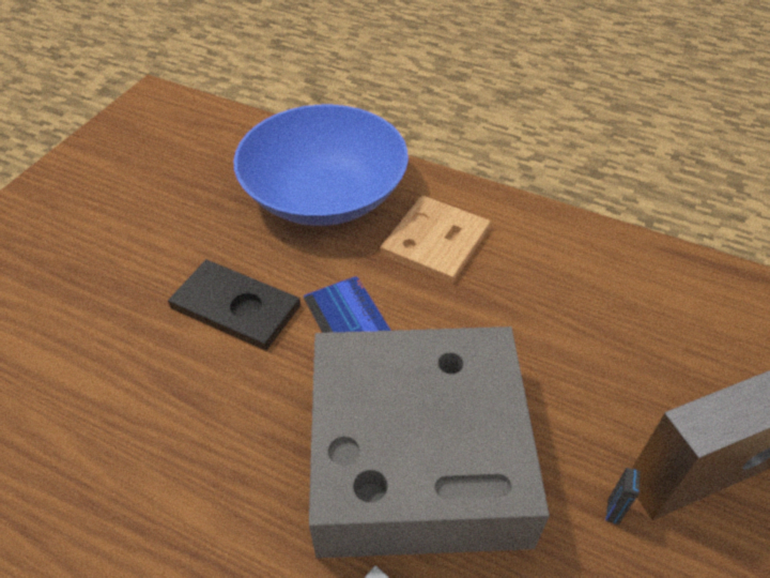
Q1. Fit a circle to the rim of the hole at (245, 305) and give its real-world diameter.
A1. 2.8 centimetres

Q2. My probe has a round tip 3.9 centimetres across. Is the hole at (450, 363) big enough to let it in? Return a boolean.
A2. false

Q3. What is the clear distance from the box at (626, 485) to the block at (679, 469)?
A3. 1.3 centimetres

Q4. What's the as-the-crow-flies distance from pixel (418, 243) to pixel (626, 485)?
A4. 29.0 centimetres

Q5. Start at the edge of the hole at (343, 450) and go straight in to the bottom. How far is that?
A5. 0.7 centimetres

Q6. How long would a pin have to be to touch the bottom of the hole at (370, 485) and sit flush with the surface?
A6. 2.1 centimetres

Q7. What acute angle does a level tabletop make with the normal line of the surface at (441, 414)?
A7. 90 deg

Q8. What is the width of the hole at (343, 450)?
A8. 2.1 centimetres

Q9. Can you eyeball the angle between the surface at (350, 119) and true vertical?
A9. 26 deg

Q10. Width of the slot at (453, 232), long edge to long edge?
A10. 1.0 centimetres

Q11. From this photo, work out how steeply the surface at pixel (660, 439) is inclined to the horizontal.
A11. 90 deg

